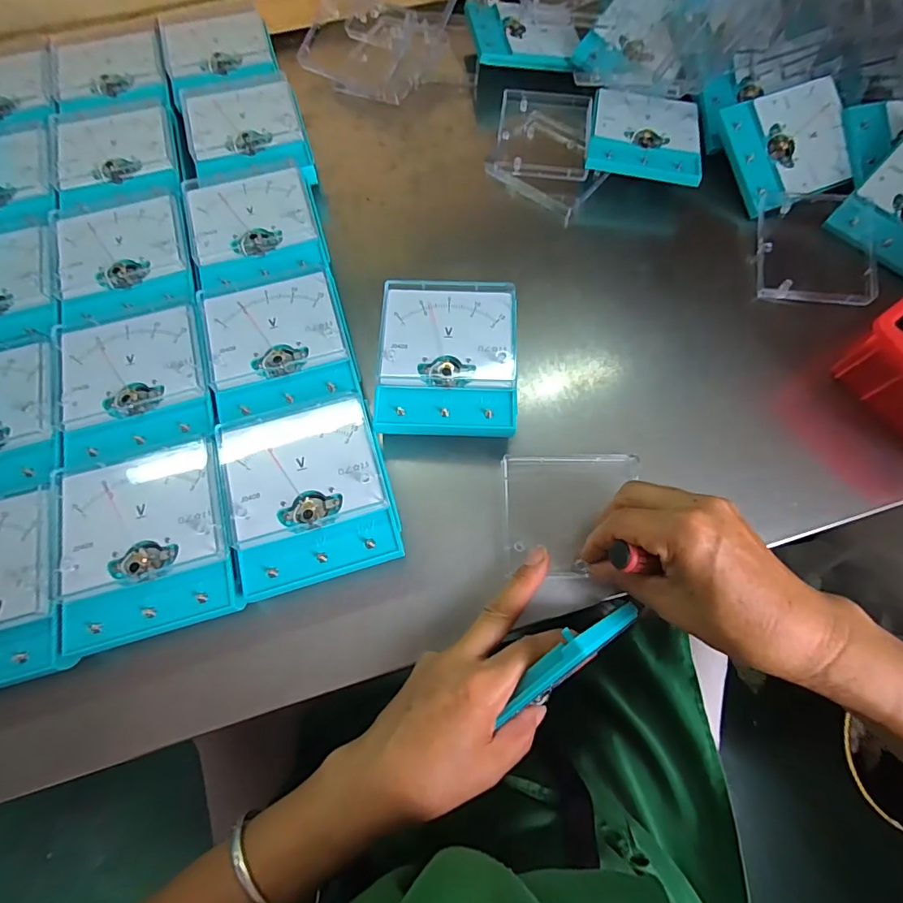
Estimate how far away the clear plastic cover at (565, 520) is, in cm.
33.0
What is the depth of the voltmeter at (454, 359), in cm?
35.5
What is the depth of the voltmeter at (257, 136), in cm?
44.2
